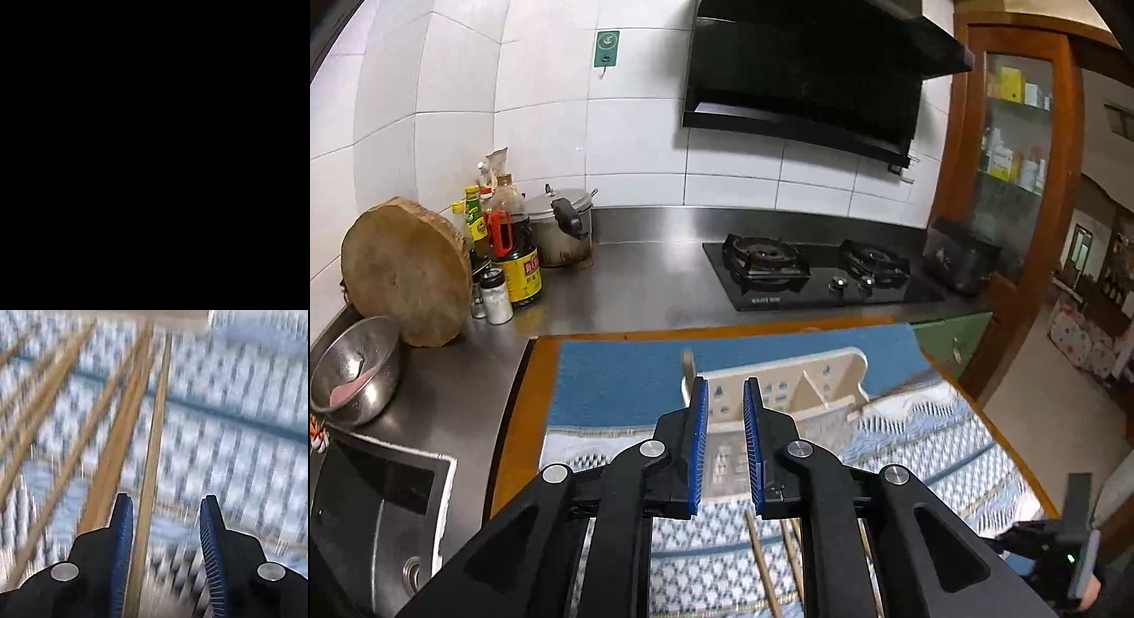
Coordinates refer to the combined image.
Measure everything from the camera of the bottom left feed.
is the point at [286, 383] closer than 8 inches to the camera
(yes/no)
no
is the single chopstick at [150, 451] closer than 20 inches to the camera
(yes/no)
yes
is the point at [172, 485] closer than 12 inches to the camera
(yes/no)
yes
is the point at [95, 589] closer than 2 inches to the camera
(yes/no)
no
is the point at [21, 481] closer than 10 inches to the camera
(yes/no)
yes
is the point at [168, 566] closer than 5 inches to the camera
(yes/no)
no
